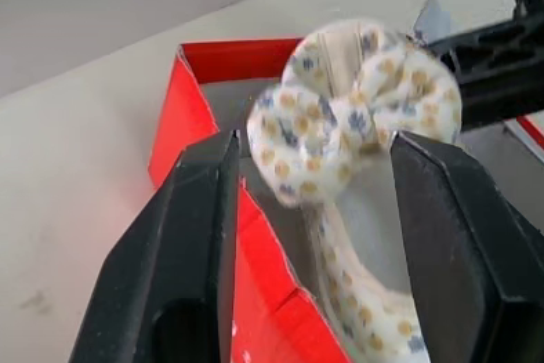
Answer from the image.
The photo places the dotted fabric bow at a depth of 6.6 inches.
The estimated width of the dotted fabric bow is 2.5 inches.
